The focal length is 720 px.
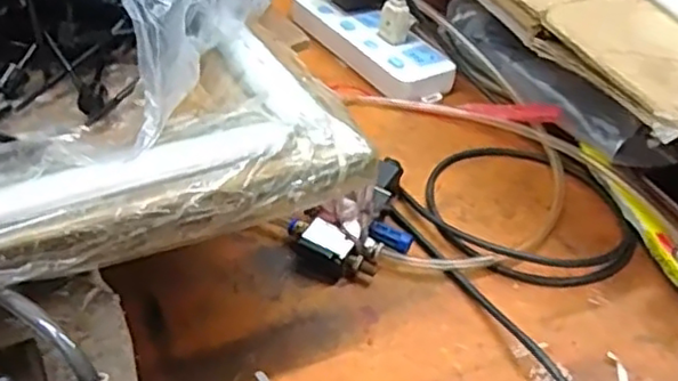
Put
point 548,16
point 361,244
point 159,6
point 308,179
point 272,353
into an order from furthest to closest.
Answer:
point 548,16
point 361,244
point 272,353
point 308,179
point 159,6

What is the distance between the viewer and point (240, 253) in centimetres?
51.0

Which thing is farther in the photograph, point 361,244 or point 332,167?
point 361,244

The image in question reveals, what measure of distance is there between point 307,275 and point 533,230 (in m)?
0.181

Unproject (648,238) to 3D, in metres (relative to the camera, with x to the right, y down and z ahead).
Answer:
(0.231, 0.036, 0.534)

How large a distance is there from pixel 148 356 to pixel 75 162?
0.153 metres

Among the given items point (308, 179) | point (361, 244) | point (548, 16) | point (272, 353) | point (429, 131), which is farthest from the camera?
point (429, 131)

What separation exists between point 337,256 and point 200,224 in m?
0.149

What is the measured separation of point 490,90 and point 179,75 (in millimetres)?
368

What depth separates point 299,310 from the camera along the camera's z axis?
1.560ft

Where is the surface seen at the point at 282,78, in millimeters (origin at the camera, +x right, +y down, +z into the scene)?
(-33, -66, 420)

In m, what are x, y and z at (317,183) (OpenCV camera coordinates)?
(-0.011, -0.004, 0.384)

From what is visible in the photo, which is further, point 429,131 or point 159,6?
point 429,131

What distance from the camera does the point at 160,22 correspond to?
33.1cm

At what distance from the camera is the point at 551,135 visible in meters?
0.617

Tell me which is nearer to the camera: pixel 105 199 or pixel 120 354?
pixel 105 199

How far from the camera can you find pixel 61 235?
0.326 m

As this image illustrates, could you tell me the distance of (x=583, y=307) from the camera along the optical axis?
1.618ft

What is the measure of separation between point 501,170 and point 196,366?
12.18 inches

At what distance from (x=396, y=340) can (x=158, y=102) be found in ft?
0.735

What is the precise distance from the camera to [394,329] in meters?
0.466

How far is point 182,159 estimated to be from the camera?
1.160ft

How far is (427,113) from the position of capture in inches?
26.41
